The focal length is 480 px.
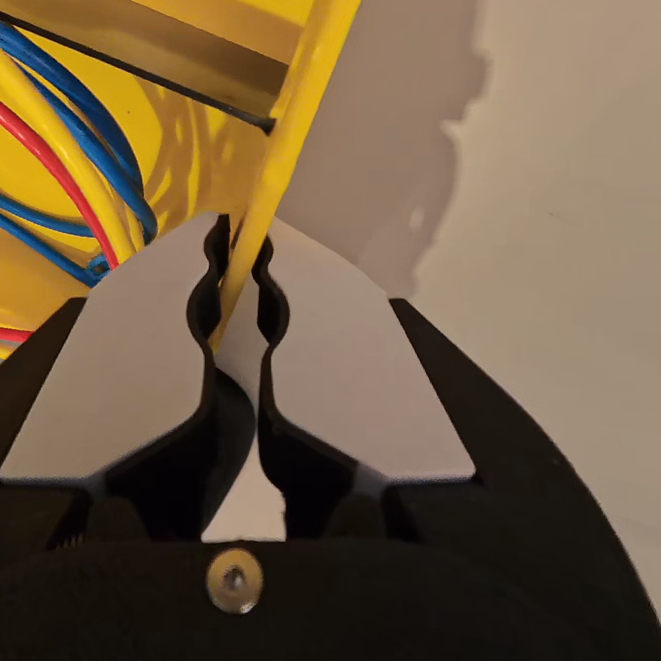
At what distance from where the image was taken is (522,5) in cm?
15.2

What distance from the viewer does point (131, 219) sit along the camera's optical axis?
14.3 centimetres

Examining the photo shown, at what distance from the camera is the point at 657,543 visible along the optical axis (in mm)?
305

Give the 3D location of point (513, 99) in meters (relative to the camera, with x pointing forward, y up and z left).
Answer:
(0.171, 0.083, -0.063)

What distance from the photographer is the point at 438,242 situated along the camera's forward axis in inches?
8.16

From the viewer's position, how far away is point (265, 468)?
81mm

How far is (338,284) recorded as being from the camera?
101mm

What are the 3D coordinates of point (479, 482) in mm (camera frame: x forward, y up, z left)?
(73, -19, -18)

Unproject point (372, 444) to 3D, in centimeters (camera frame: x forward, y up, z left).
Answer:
(7.4, -1.5, -0.5)

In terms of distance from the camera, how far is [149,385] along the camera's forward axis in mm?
76

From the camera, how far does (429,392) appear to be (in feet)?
0.272

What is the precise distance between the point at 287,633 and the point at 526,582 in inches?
1.11

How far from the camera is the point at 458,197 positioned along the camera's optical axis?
0.639ft
